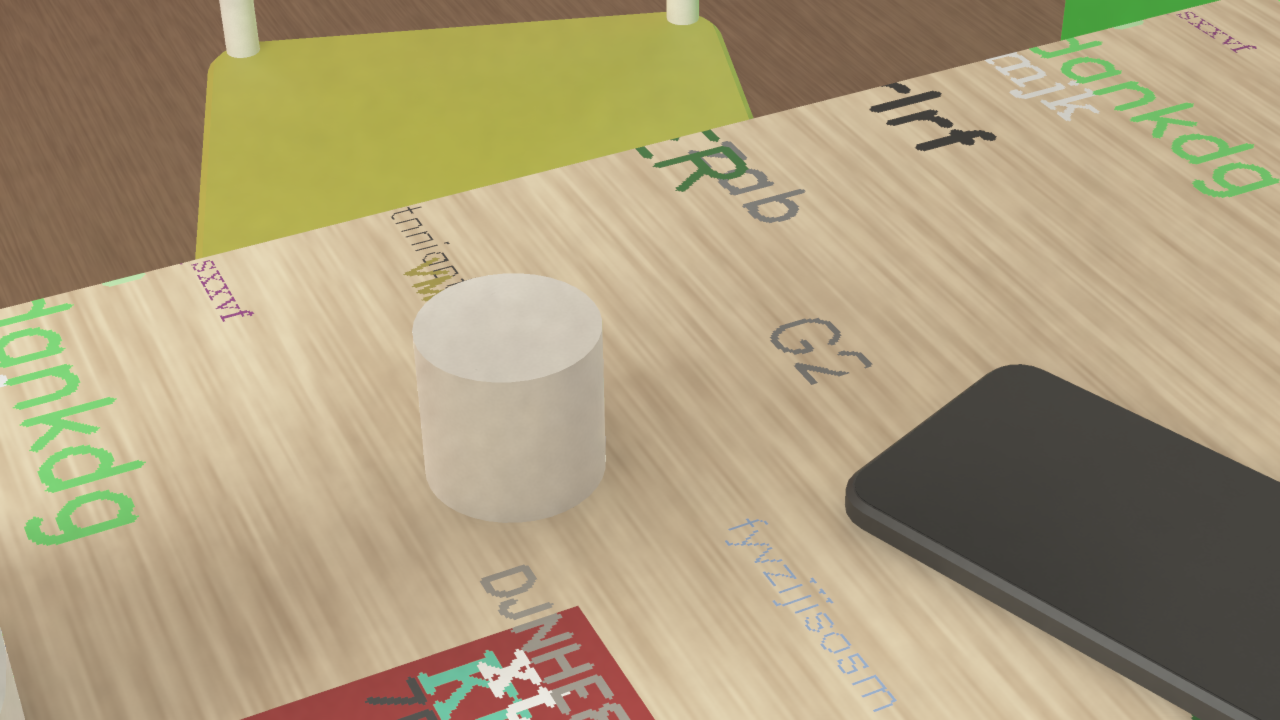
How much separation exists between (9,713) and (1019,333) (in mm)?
279

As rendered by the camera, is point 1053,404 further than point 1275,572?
Yes

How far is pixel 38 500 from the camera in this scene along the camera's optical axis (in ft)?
1.598

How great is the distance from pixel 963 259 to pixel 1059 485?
0.364ft

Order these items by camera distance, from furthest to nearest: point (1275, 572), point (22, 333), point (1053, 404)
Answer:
point (22, 333), point (1053, 404), point (1275, 572)

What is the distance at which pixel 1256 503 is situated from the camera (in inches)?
18.46

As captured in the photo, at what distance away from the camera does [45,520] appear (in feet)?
1.578

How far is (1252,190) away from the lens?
598 millimetres

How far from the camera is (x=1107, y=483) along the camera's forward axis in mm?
475

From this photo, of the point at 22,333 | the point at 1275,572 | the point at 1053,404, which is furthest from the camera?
the point at 22,333

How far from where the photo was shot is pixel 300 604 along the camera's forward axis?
1.497 ft

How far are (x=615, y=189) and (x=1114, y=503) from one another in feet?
0.645

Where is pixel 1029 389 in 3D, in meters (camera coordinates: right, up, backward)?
(0.098, -0.007, -0.505)

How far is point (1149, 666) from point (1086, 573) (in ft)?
0.097

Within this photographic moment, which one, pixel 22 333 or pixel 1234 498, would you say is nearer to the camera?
pixel 1234 498

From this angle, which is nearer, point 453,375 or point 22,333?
point 453,375

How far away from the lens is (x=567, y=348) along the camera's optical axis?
1.523 ft

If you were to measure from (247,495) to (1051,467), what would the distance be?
7.64 inches

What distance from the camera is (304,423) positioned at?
1.675 feet

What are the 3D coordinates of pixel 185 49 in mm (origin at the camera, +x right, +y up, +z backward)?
(-615, 420, -2716)

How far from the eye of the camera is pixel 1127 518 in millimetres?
465

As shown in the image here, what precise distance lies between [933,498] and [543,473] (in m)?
0.092

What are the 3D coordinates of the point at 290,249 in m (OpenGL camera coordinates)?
(-0.100, 0.032, -0.577)
